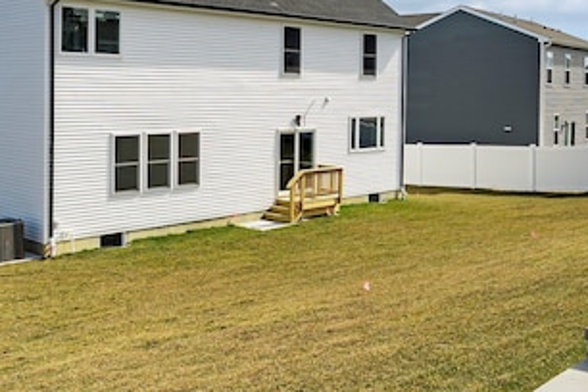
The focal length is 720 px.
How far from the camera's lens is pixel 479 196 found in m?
25.9

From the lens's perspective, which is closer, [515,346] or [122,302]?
[515,346]

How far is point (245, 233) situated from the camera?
18.1m

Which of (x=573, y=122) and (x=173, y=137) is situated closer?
(x=173, y=137)

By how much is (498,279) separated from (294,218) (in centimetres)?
941

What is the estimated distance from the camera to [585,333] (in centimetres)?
663

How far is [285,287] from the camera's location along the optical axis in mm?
12267

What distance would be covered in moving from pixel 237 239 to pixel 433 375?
11185 millimetres

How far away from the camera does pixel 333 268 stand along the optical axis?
14.0 metres

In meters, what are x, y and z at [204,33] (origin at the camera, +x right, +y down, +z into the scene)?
(-2.26, -4.09, 17.79)

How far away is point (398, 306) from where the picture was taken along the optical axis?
9.52m

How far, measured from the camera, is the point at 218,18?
18047mm

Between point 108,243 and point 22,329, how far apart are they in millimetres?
6313

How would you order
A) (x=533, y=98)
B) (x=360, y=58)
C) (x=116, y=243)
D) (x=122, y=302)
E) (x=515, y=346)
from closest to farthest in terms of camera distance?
(x=515, y=346) → (x=122, y=302) → (x=116, y=243) → (x=360, y=58) → (x=533, y=98)

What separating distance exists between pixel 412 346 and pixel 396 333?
632mm

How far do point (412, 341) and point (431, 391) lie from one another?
149cm

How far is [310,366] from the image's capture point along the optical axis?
283 inches

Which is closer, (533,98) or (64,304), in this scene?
(64,304)

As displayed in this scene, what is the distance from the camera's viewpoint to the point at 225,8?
1785 centimetres

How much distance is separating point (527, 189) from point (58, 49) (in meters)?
18.0

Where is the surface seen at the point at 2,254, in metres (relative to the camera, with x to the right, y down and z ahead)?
(-6.09, 1.22, 14.95)

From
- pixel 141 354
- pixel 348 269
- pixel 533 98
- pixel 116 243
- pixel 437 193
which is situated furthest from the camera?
pixel 533 98

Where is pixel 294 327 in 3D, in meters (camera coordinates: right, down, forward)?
(-0.01, 1.56, 8.94)
